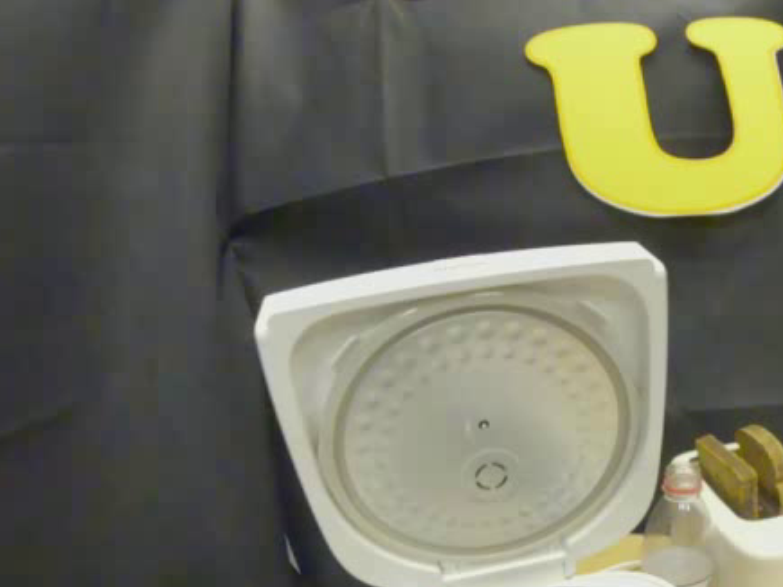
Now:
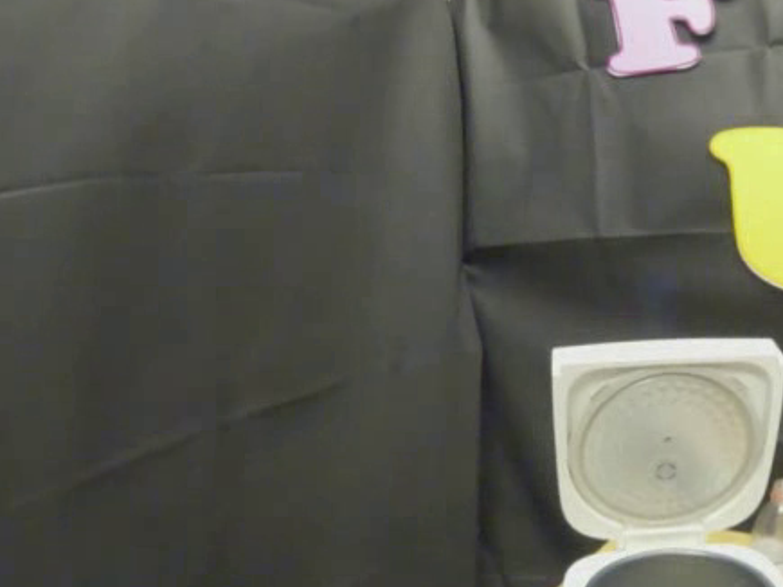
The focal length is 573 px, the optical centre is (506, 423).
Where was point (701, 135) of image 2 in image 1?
[515, 42]
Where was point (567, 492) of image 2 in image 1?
[334, 527]
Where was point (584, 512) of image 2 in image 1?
[369, 554]
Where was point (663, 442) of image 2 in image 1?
[477, 429]
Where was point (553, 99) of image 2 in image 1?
[337, 32]
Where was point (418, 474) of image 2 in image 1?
[199, 509]
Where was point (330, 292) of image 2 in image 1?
[51, 285]
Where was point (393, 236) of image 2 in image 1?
[135, 209]
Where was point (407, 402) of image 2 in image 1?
[168, 417]
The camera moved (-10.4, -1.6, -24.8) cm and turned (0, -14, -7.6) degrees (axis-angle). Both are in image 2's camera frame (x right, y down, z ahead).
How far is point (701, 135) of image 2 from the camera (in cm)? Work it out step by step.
Match in image 1: (515, 42)
Lens distortion: too large to triangulate
Estimated depth ≈ 89.5 cm
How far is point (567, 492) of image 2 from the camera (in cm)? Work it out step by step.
Match in image 1: (334, 527)
Lens distortion: too large to triangulate
Estimated depth ≈ 65.6 cm
